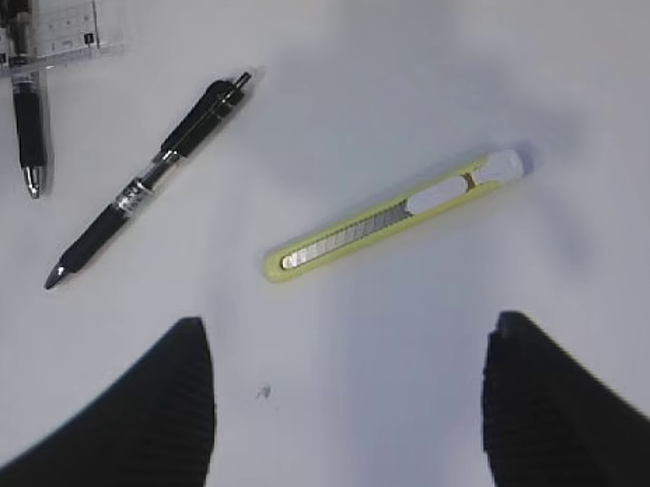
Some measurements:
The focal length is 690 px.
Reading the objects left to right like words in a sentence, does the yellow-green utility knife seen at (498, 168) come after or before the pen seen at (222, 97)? After.
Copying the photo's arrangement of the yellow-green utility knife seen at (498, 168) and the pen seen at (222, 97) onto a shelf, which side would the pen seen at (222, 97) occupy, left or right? Left.
